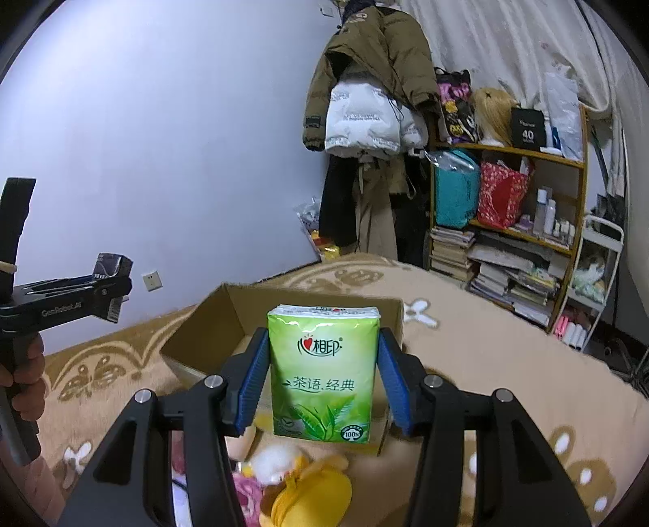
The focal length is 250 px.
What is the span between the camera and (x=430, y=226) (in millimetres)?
1071

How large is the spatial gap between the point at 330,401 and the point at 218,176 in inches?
47.77

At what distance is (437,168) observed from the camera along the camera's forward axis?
2.972ft

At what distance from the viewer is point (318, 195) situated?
138.9 cm

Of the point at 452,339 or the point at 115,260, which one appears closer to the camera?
the point at 115,260

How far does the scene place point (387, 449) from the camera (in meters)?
0.217

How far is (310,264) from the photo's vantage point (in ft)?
5.017

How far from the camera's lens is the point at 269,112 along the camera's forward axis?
1.082 meters

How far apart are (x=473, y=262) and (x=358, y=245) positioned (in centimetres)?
58.3

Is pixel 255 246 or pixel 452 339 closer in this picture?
pixel 452 339

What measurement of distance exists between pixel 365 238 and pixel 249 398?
1228 millimetres

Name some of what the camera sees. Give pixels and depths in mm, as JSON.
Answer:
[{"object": "bed", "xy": [507, 365], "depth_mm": 281}, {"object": "green pack", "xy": [323, 373], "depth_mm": 99}]

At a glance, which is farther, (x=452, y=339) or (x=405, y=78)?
(x=405, y=78)

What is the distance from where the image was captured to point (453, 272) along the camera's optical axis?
105.7 cm

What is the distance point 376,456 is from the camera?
20.9 cm

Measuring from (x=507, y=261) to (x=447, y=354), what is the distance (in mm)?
809

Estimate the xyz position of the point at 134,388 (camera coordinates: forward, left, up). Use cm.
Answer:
(28.6, 30.6, -19.4)

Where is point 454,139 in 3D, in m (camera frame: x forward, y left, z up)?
(0.846, -0.550, 0.543)
